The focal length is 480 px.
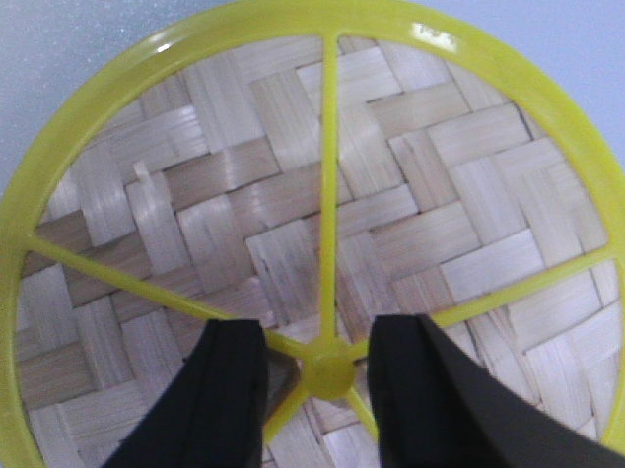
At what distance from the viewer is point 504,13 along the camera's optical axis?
17.3 centimetres

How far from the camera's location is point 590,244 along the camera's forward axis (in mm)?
153

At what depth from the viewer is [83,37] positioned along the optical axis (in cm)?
16.6

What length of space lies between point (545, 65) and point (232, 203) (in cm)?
12.4

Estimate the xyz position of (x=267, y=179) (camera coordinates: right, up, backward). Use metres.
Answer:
(-0.013, 0.016, -0.140)

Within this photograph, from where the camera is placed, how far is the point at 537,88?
0.508ft

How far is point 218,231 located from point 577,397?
0.12 meters

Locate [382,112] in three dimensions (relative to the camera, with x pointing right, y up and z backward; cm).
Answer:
(2.1, 3.7, -14.6)

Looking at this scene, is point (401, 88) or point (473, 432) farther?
point (401, 88)

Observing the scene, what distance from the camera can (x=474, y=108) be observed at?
0.492 ft

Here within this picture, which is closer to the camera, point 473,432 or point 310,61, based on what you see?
point 473,432

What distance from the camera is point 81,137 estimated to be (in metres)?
0.15

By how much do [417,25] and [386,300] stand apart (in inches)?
3.40

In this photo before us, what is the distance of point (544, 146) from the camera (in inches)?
6.03

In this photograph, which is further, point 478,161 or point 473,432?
point 478,161

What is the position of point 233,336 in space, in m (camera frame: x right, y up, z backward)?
(-0.017, -0.021, -0.102)

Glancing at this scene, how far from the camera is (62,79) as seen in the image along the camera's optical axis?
0.546 ft

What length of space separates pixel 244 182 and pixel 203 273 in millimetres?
29

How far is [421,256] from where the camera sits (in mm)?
141

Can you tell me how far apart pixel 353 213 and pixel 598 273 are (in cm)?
8.1

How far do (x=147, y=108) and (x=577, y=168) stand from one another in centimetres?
13.5
